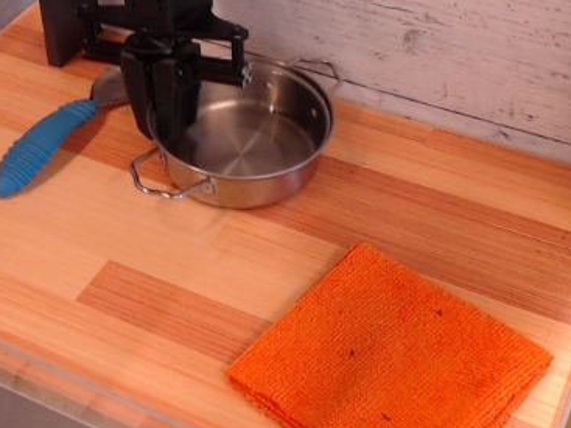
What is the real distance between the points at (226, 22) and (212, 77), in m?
0.029
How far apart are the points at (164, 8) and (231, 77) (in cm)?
4.8
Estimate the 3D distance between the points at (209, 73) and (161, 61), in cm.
2.9
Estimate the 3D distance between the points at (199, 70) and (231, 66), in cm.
1.9
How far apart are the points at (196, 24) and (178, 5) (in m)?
0.014
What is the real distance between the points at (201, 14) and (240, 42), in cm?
3.4
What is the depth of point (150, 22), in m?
0.489
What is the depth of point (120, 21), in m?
0.500
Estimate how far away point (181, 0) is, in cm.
48.7
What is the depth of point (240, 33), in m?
0.478
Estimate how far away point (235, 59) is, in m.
0.487
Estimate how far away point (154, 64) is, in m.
0.510
